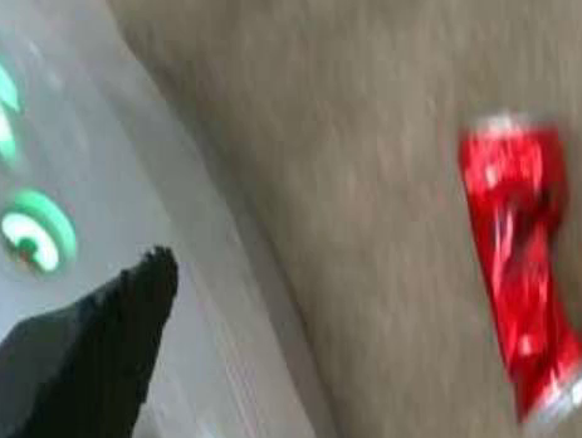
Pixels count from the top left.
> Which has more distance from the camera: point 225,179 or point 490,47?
Point 225,179.
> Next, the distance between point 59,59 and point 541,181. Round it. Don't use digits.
Twenty-five centimetres.
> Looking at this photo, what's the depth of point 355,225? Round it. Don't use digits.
Thirty-nine centimetres.
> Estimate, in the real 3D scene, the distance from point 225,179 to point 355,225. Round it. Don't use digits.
Eight centimetres.
